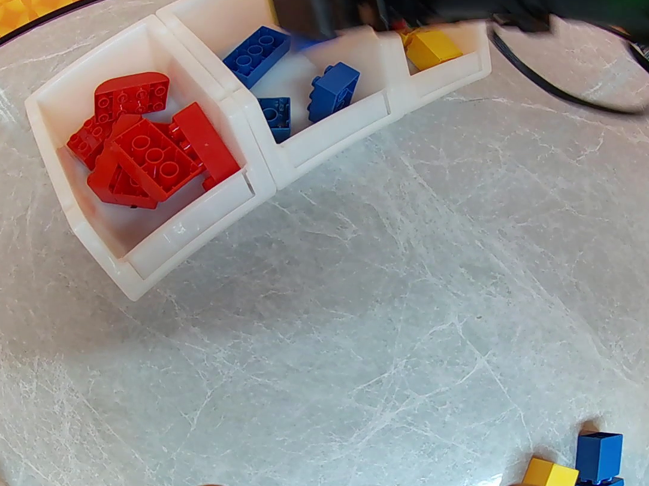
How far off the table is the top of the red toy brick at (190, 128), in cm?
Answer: around 5.4 cm
